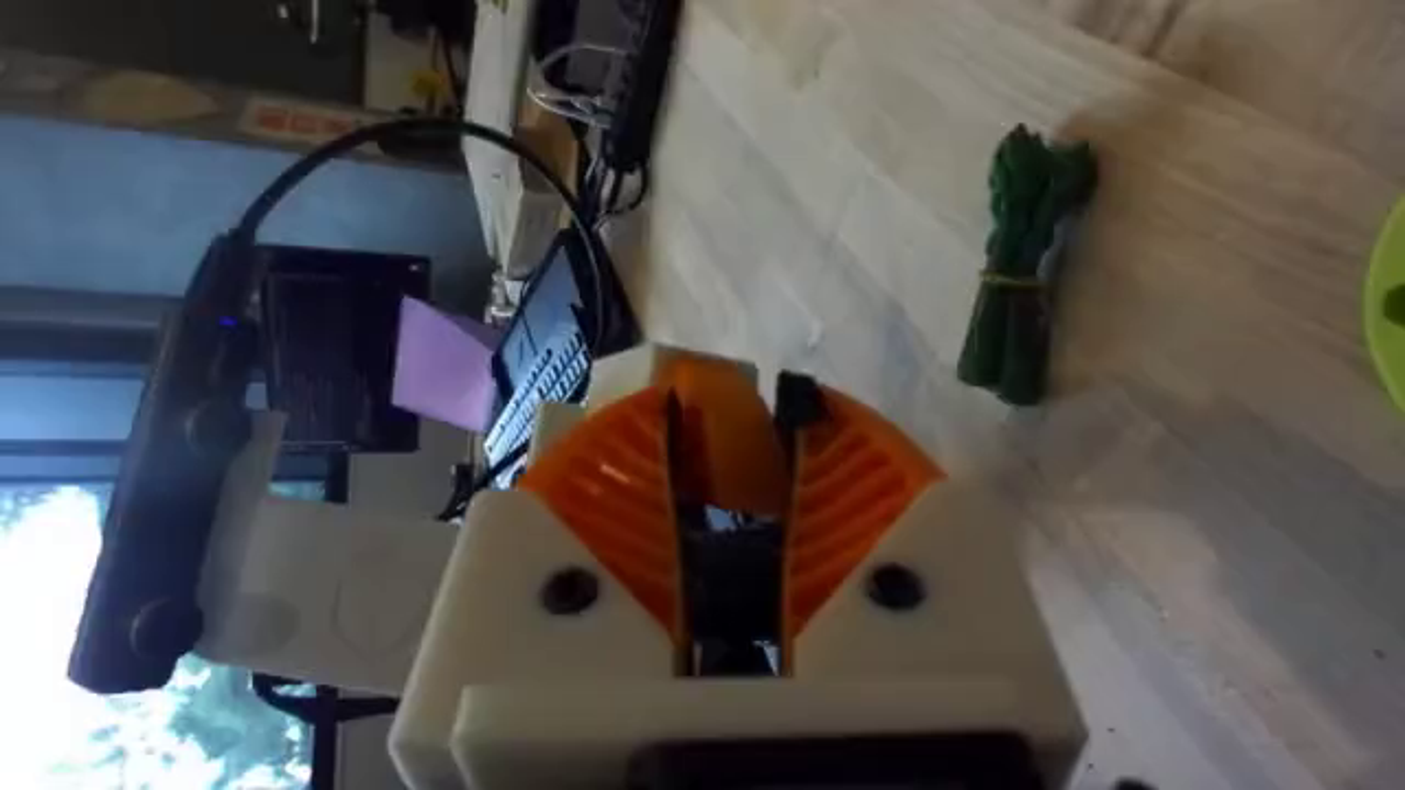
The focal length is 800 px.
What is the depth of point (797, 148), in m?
0.501
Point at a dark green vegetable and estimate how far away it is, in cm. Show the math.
Pixel: (1017, 262)
Edges: (992, 390), (1050, 143)
Size in the image = √((1050 - 992)² + (390 - 143)²) = 254 px
Actual size ≈ 9.4 cm
Depth = focal length · actual size / size in the image = 800 · 9.4 / 254 = 29.6 cm
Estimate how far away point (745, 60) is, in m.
0.580
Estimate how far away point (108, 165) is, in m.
2.772
